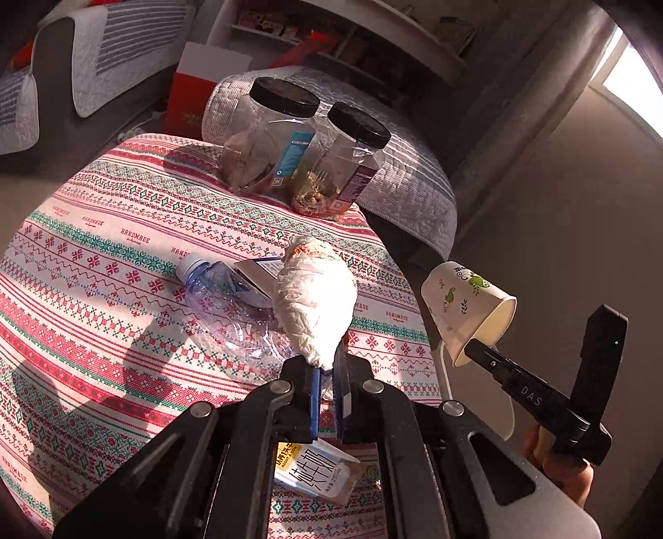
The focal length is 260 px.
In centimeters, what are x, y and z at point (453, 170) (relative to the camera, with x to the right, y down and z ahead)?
(35.2, -29.0, 60.5)

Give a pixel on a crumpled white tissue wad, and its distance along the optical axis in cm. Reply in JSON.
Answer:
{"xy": [316, 305], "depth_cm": 10.7}

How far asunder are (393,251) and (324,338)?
52.2 cm

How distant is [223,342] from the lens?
0.223m

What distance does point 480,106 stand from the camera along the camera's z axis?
524 mm

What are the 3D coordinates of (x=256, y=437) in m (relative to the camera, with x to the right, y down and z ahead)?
(-0.017, 0.041, 0.053)

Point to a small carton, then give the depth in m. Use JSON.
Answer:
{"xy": [315, 473], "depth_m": 0.160}

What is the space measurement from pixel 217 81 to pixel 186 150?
393 mm

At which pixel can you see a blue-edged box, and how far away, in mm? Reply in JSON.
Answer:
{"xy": [259, 268], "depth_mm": 240}

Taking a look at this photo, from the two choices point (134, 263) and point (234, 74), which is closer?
point (134, 263)

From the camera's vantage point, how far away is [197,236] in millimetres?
265

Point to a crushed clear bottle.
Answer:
[224,299]

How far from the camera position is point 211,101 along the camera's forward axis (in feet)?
1.112

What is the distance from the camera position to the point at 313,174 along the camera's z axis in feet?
1.090

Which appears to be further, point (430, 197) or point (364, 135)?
point (430, 197)

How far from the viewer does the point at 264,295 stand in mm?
244

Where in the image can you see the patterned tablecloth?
(104,257)

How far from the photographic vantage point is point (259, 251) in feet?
0.981

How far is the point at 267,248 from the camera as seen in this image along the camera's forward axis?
0.304m

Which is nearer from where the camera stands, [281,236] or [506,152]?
[281,236]

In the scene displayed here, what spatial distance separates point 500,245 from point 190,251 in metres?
0.878

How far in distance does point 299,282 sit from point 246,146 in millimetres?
247
